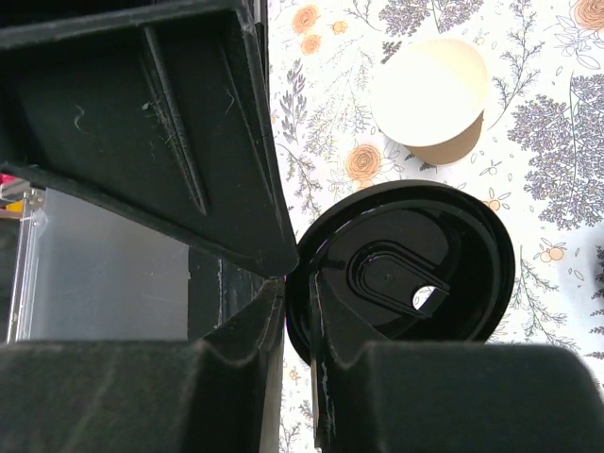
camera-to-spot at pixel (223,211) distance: 11.0 cm
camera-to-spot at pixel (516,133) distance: 32.5 cm
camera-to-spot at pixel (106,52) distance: 8.6 cm
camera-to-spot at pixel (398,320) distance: 17.3 cm
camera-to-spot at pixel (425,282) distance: 16.9 cm
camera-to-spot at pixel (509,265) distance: 16.2 cm
